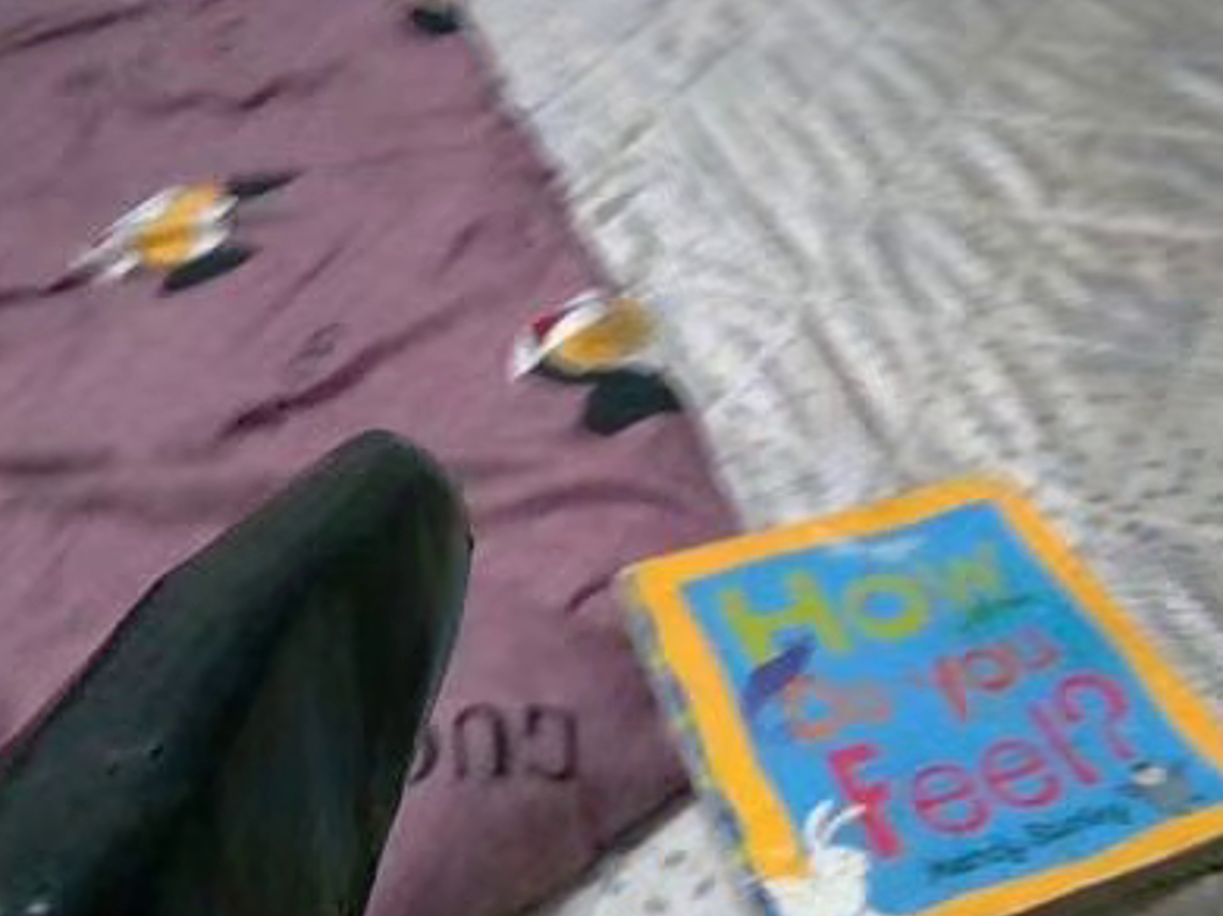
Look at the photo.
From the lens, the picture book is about 42.9 centimetres away.
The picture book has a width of 16.7 centimetres.
